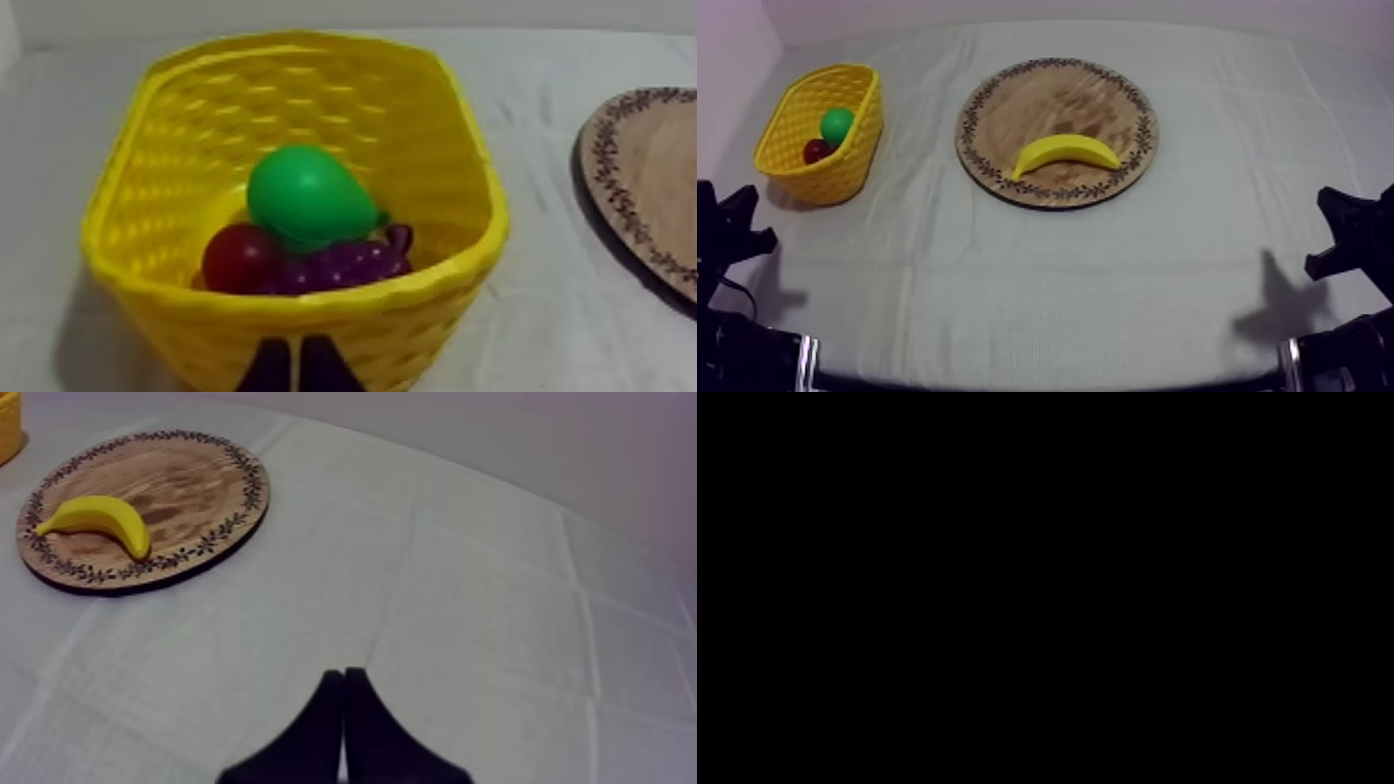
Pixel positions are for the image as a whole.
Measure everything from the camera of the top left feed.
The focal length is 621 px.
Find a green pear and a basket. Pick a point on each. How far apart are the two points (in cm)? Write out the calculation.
Green pear: at (307, 194), depth ≈ 32.9 cm
Basket: at (448, 133), depth ≈ 32.5 cm
Gap across the image ≈ 8.3 cm
Depth gap = 32.9 − 32.5 = 0.4 cm
Total distance = √(gap across the image² + depth gap²) = √(8.3² + 0.4²) = 8.3 cm
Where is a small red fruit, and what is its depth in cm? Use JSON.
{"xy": [239, 256], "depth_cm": 32.2}
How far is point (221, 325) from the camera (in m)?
0.220
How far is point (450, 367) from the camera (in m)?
0.307
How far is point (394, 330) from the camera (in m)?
0.228
